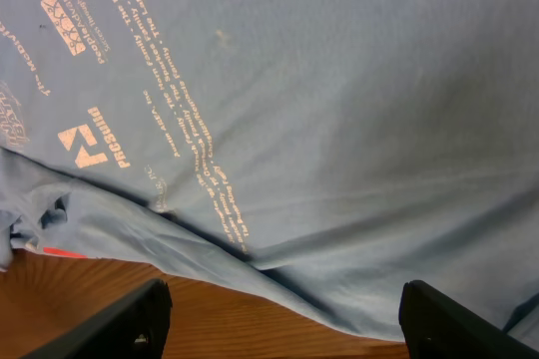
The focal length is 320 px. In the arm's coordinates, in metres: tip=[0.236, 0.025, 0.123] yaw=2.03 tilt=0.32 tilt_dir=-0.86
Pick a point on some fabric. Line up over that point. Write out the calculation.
Fabric: pixel (321, 150)
Where the gripper would land: (350, 135)
Gap right in the image ~ -0.018 m
Gap up in the image ~ -0.013 m
Image right, in the arm's axes = (cos(yaw), sin(yaw)) = (cos(2.03), sin(2.03)) = (-0.443, 0.896)
Image up, in the arm's axes = (-sin(yaw), cos(yaw)) = (-0.896, -0.443)
Move = gap right * image right + gap up * image up = -0.018 * (-0.443, 0.896) + (-0.013) * (-0.896, -0.443) = (0.020, -0.010) m
Goal = tip + move = (0.236, 0.025) + (0.020, -0.010) = (0.256, 0.015) m
Distance to move = sqrt(0.020**2 + (-0.010)**2) = 0.022 m
Lined up before moving (within 0.02 m)? 0.022 >= 0.02, so no
